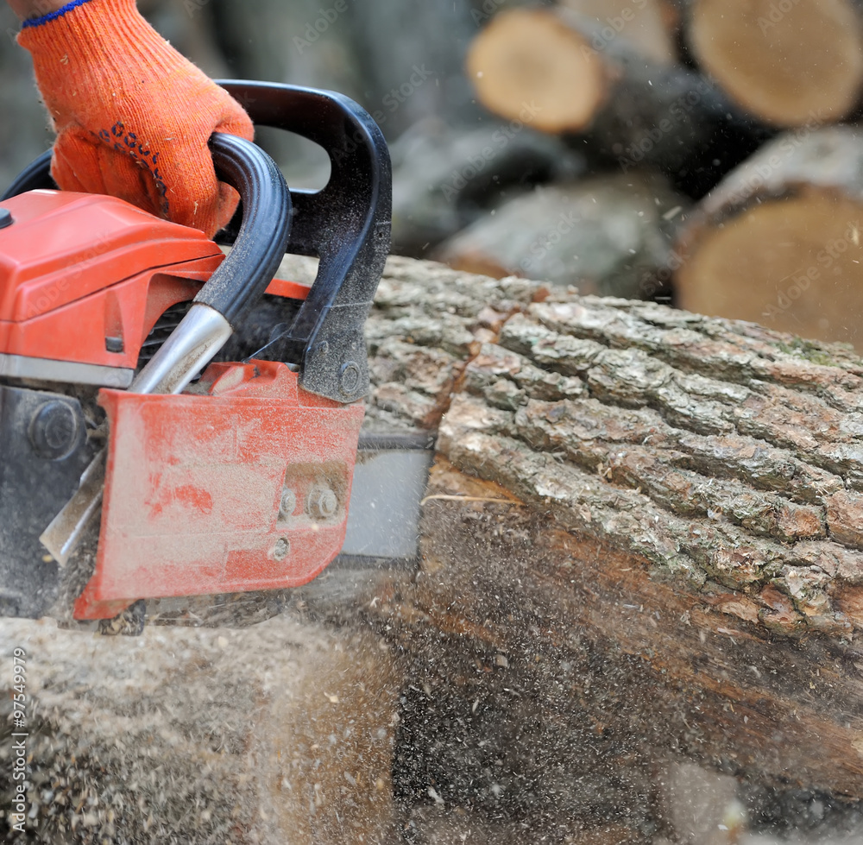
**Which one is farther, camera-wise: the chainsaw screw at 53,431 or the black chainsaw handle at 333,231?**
black chainsaw handle

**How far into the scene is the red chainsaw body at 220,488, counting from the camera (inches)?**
23.4

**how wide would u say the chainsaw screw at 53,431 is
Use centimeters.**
2.9

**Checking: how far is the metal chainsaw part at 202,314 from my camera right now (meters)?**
0.571

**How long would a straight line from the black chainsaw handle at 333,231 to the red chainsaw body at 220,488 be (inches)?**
6.9

